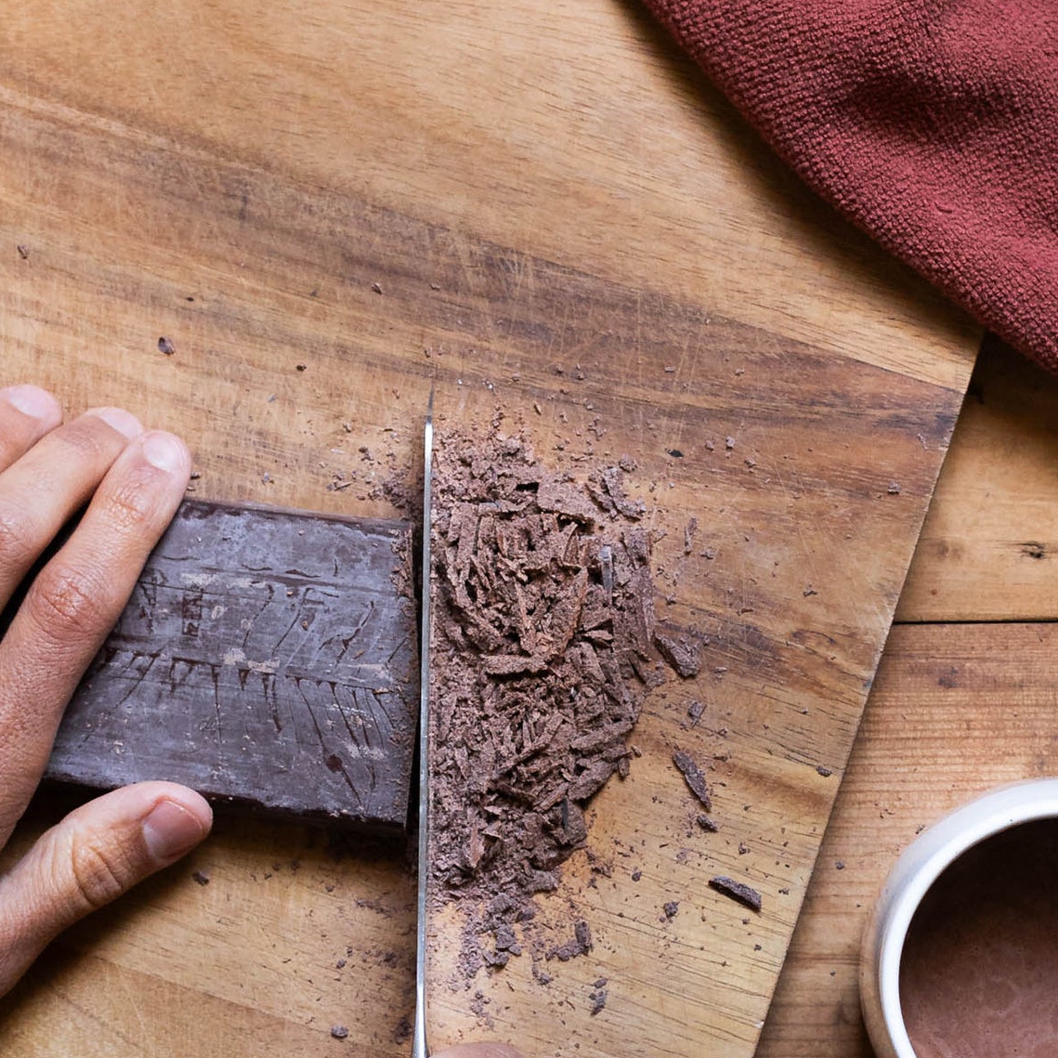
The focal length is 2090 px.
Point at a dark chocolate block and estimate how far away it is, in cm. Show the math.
Location: (260, 666)
Endpoints: (61, 727), (415, 622)
Apparent size = sqrt((415 - 61)^2 + (727 - 622)^2) = 369 px
Physical size ≈ 8.9 cm
Depth = focal length * physical size / apparent size = 2090 * 8.9 / 369 = 50.4 cm
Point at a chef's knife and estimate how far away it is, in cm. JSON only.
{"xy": [421, 742], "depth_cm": 49.9}
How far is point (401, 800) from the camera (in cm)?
50.0
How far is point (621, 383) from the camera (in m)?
0.517
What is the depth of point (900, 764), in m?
0.536
